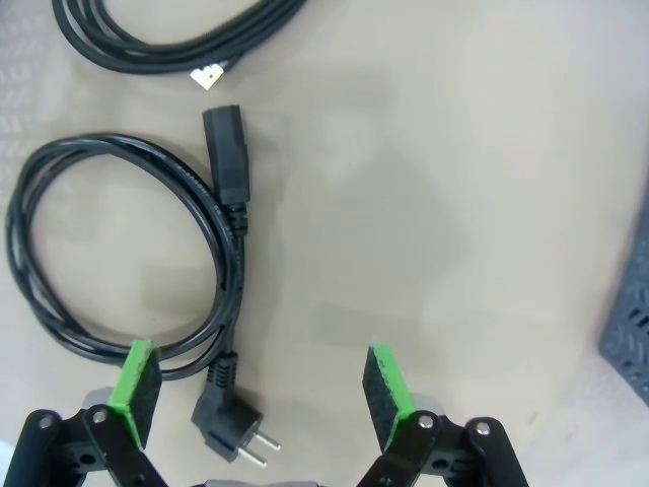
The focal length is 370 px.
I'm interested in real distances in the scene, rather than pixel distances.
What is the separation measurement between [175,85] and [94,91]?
52 mm

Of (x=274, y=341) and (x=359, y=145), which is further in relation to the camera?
(x=274, y=341)

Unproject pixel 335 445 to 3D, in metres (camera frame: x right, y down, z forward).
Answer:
(0.007, 0.127, 0.221)

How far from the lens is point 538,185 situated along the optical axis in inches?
7.02

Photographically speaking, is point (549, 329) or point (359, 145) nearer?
point (359, 145)

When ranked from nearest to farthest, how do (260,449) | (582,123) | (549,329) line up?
1. (582,123)
2. (549,329)
3. (260,449)

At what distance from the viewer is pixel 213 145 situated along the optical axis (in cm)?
15.5

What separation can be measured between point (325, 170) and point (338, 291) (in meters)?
0.06

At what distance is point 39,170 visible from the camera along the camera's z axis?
165mm

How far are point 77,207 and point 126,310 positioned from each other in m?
0.07

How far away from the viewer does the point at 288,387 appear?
0.21 metres

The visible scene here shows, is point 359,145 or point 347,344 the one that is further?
point 347,344

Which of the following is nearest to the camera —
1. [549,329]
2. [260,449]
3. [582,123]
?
[582,123]

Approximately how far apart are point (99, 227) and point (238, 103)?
0.341ft

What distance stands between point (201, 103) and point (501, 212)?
16.6 cm

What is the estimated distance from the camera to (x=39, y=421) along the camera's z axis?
0.228ft

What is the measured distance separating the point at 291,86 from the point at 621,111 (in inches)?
7.98

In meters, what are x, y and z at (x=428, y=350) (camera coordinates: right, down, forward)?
(0.060, 0.056, 0.203)

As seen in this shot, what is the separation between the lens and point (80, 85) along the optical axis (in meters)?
0.16

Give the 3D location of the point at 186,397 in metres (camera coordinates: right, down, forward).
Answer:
(-0.087, 0.091, 0.210)

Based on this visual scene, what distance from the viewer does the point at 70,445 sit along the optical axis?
7.1 cm

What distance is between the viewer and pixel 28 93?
0.523 feet

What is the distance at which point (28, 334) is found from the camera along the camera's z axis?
200mm
